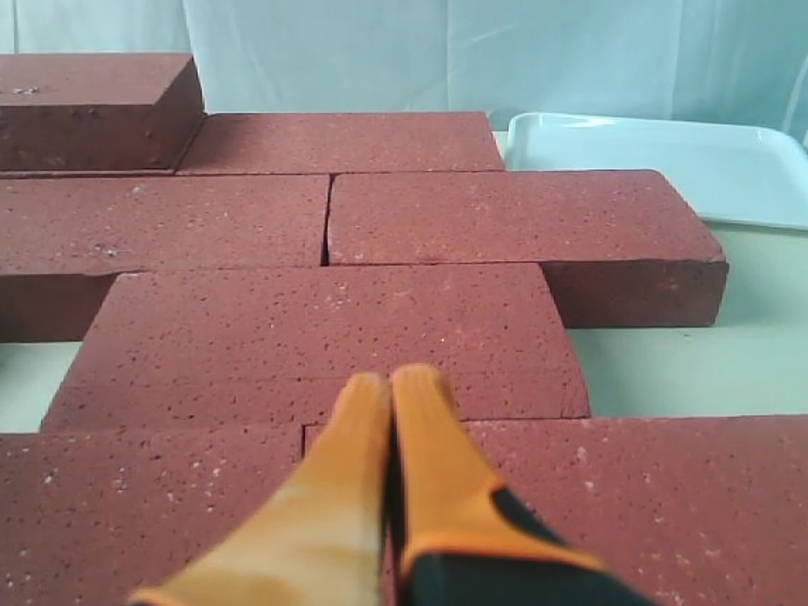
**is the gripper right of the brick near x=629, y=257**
No

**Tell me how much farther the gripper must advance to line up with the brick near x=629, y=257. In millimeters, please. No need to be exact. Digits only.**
273

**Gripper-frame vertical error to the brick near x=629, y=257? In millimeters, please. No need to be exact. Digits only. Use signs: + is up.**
-80

